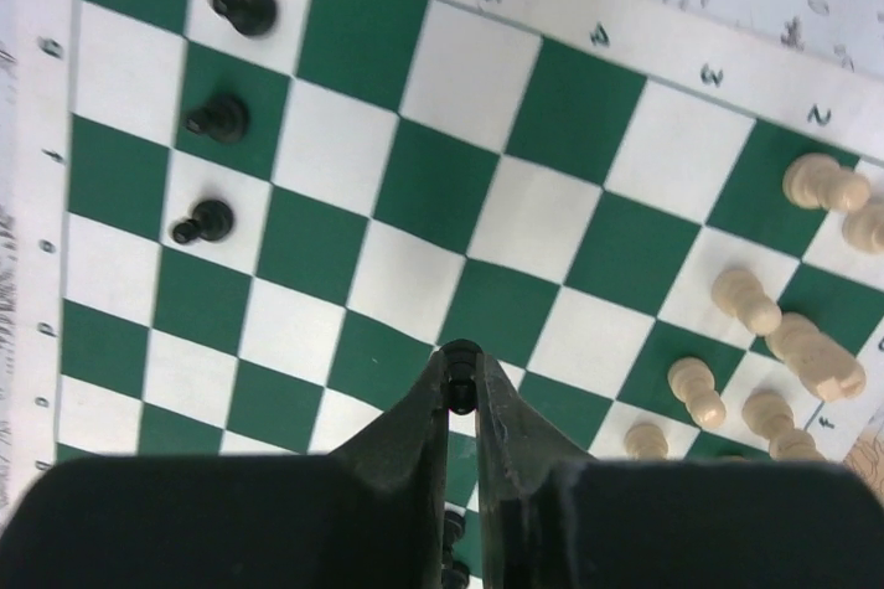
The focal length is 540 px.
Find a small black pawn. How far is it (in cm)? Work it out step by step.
Pixel: (208, 226)
Opposite edges: (175, 224), (233, 218)
Size in pixels = sqrt((233 - 175)^2 + (224 - 218)^2) = 58 px
Physical size: about 2.0 cm
Distance = focal length * physical size / size in pixels = 540 * 2.0 / 58 = 18.6 cm
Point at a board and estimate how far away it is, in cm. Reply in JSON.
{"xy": [496, 179], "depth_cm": 18.3}
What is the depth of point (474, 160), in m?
0.18
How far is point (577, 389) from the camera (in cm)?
20.9
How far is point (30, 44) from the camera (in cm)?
18.0
